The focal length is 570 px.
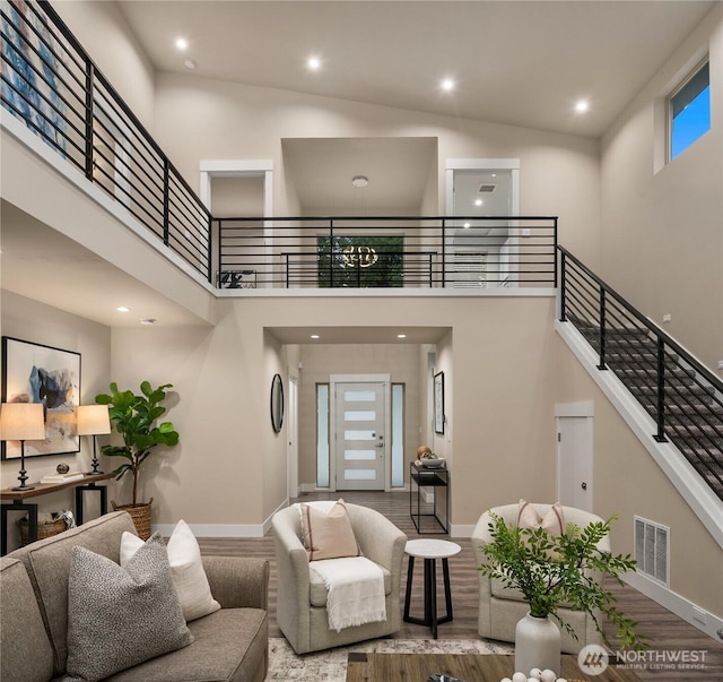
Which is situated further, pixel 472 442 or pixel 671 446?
pixel 472 442

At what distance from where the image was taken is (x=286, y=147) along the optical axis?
7.75 metres

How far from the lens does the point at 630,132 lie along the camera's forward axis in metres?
6.68

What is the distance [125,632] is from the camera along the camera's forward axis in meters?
2.17

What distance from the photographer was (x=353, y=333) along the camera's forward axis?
271 inches

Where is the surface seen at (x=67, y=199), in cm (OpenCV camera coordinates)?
(-160, -77, 313)

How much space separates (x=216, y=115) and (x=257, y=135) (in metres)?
0.58

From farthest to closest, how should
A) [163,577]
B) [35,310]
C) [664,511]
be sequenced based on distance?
1. [35,310]
2. [664,511]
3. [163,577]

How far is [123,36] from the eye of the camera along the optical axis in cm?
634

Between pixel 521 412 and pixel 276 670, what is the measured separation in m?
3.99

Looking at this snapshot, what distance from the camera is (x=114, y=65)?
616 cm

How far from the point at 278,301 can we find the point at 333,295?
621 millimetres

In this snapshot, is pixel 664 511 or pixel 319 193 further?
pixel 319 193

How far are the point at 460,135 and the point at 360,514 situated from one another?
543 centimetres

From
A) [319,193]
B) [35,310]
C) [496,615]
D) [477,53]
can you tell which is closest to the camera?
[496,615]

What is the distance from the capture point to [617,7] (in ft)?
17.2

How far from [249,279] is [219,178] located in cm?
147

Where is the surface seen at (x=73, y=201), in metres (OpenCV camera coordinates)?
(-1.61, -0.78, 3.21)

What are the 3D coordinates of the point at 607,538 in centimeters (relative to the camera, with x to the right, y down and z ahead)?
(147, 118, 342)

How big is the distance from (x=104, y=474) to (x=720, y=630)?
199 inches

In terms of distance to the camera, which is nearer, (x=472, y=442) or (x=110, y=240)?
(x=110, y=240)

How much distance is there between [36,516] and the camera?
13.8 ft

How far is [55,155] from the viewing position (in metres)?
2.96
